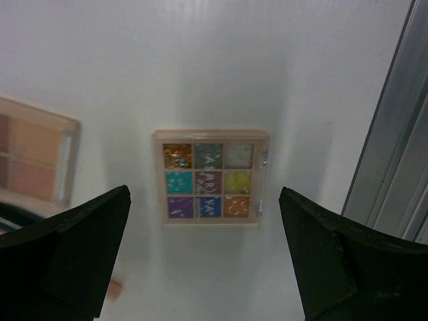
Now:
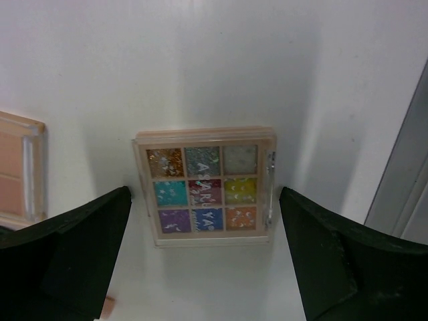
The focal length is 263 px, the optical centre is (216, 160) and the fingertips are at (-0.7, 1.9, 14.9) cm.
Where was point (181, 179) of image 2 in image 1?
[189, 170]
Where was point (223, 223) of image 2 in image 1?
[221, 210]
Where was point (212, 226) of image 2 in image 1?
[212, 212]
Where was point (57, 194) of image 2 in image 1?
[81, 181]
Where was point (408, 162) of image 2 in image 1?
[375, 163]
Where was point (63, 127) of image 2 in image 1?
[94, 124]
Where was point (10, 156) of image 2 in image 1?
[49, 147]
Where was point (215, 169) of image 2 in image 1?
[218, 163]
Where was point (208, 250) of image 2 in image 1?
[206, 235]
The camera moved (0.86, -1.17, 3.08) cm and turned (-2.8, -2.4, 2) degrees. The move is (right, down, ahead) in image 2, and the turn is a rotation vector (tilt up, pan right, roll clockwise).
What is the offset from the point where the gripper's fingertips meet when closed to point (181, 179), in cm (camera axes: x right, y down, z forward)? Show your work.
Same point in image 1: (189, 170)
Lens distortion: small
Without the rotation = (189, 170) rotated by (2.8, 2.4, -2) degrees = (200, 158)
Shift in y = 158 − 179 = -21 px
Pixels from centre = 158 − 160 = -2 px
Depth = (focal length × move down − pixels from centre × move ahead) / shift = (263 × (-1.17) − (-2) × 3.08) / (-21) = (-307.71 − (-6.16)) / (-21) = -301.55 / (-21) = 14.4 cm
Right of the camera = (x − centre x) × depth / focal length = (181 − 216) × 14.4 / 263 = -1.9 cm
Down from the camera = (y − centre y) × depth / focal length = (179 − 160) × 14.4 / 263 = 1.0 cm
Offset = (right, down, depth) − fingertips = (-1.9, 1.0, 14.4) − (-0.7, 1.9, 14.9) = (-1.2, -0.9, -0.5) cm
Is that point where the fingertips would close? yes
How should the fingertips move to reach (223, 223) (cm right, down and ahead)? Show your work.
Same point in image 1: (221, 210)
Lens distortion: small
Without the rotation = (221, 210) rotated by (2.8, 2.4, -2) degrees = (233, 196)
Shift in y = 196 − 223 = -27 px
Pixels from centre = 196 − 160 = 36 px
Depth = (focal length × move down − pixels from centre × move ahead) / shift = (263 × (-1.17) − 36 × 3.08) / (-27) = (-307.71 − 110.88) / (-27) = -418.59 / (-27) = 15.5 cm
Right of the camera = (x − centre x) × depth / focal length = (223 − 216) × 15.5 / 263 = 0.4 cm
Down from the camera = (y − centre y) × depth / focal length = (223 − 160) × 15.5 / 263 = 3.7 cm
Offset = (right, down, depth) − fingertips = (0.4, 3.7, 15.5) − (-0.7, 1.9, 14.9) = (1.1, 1.8, 0.6) cm
Is that point where the fingertips would close? maybe
